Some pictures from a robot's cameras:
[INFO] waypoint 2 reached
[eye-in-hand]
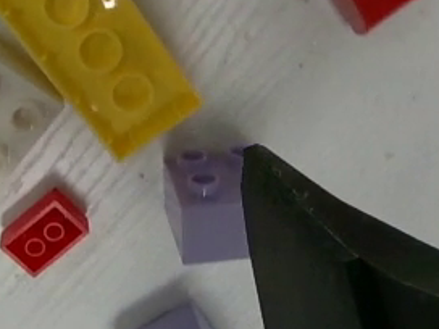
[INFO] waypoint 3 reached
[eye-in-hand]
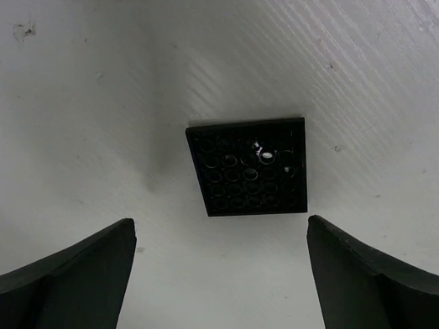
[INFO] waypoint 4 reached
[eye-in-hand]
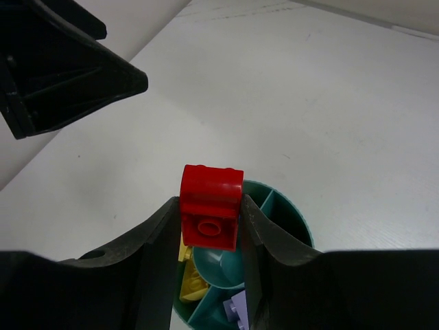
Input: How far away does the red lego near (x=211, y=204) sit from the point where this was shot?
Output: Roughly 141 mm.
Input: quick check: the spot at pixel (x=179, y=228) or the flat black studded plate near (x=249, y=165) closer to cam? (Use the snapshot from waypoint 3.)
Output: Closer: the flat black studded plate near (x=249, y=165)
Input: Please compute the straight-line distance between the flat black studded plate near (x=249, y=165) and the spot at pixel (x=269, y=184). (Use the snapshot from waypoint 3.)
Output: Somewhere around 14 mm.
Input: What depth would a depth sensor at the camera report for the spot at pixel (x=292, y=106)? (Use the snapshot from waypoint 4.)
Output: It's 411 mm away.
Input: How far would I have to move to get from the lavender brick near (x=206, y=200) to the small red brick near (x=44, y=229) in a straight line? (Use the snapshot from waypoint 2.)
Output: About 53 mm, straight-line.
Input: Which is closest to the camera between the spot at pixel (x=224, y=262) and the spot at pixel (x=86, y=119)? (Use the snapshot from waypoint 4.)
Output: The spot at pixel (x=224, y=262) is the nearer one.
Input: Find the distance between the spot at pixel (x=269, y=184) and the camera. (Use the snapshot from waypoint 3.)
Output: Roughly 148 mm.
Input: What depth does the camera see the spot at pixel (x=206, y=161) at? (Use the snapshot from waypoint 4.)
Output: I'd say 411 mm.
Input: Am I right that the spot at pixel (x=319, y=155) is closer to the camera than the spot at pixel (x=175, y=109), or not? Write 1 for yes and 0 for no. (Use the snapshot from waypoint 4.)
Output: 1
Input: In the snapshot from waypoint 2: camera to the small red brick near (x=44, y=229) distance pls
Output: Maybe 196 mm.
